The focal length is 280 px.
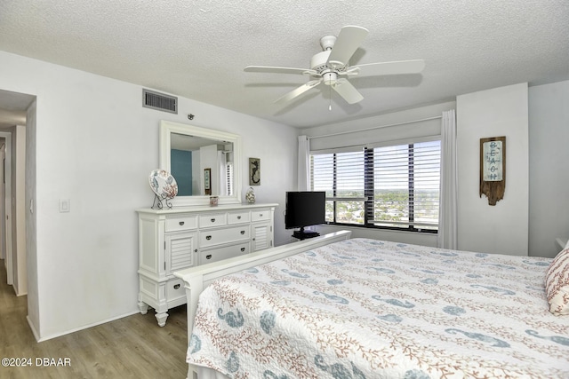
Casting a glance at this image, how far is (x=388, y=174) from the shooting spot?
3982 mm

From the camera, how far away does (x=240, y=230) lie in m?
3.33

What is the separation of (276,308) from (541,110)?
11.6 feet

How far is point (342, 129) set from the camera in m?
4.43

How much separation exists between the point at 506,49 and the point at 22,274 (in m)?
5.44

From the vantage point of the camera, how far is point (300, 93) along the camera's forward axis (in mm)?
2141

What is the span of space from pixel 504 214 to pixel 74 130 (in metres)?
4.39

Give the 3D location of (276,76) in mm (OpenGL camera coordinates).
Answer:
(-73, 1097, -2674)

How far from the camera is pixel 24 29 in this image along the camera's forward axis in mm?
1868

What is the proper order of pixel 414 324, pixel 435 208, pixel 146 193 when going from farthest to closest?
pixel 435 208 → pixel 146 193 → pixel 414 324

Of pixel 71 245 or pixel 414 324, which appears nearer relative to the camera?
pixel 414 324

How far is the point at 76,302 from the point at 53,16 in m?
2.29

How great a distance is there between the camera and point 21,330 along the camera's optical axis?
2.48 metres

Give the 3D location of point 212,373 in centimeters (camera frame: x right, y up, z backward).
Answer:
(-40, -102, -152)

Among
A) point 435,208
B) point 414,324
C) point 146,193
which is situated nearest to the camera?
point 414,324

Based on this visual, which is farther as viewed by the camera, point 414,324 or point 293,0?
point 293,0

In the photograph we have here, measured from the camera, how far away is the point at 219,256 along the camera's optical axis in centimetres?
309

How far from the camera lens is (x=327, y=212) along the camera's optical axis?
4668 mm

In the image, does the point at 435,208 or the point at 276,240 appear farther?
the point at 276,240

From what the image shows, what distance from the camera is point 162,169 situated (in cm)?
288

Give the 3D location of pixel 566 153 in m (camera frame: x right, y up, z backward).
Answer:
(2.90, 0.37, -2.83)

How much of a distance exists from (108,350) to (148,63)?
239 cm

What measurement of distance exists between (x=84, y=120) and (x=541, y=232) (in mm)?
4768
